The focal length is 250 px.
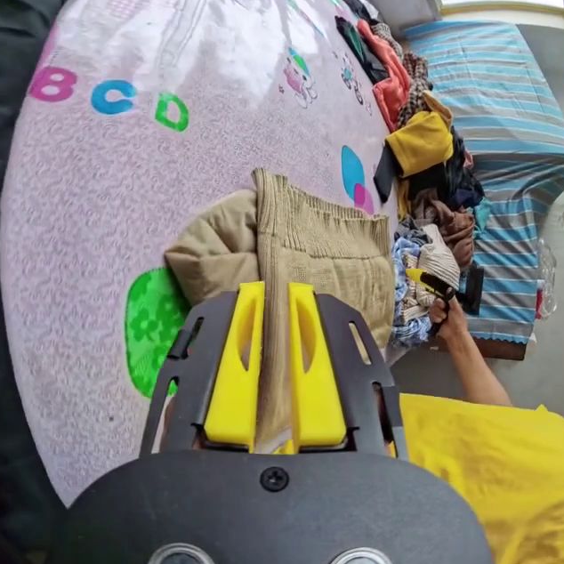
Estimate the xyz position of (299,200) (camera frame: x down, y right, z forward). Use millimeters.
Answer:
(-108, 24, 322)

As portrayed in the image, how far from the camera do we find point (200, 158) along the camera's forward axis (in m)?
0.23

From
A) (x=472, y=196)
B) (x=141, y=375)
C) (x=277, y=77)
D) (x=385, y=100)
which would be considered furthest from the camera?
(x=472, y=196)

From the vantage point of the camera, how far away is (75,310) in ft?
0.47

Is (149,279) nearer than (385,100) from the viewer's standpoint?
Yes

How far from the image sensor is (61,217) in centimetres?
13.6

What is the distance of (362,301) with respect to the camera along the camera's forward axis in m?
0.44

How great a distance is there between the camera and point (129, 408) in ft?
0.55

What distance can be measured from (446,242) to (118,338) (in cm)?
123.9

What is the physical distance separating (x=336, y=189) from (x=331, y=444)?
0.46 m

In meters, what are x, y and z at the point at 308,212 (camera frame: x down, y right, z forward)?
(-0.097, 0.037, 0.341)

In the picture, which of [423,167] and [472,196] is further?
[472,196]

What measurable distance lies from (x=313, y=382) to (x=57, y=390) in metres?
0.19

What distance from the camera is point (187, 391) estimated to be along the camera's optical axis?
2.70 inches

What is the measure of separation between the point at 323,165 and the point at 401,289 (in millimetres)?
450

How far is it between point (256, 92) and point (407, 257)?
0.63 metres

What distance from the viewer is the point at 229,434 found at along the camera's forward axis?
6.0cm

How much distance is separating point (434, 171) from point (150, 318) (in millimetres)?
1038

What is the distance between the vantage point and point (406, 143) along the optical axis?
69.4cm

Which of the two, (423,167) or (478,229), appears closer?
(423,167)

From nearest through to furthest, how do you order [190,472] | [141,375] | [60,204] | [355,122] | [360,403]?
[190,472], [360,403], [60,204], [141,375], [355,122]

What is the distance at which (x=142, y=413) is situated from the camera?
177mm

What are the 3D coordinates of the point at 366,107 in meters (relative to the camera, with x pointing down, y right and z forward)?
(-0.516, 0.255, 0.619)
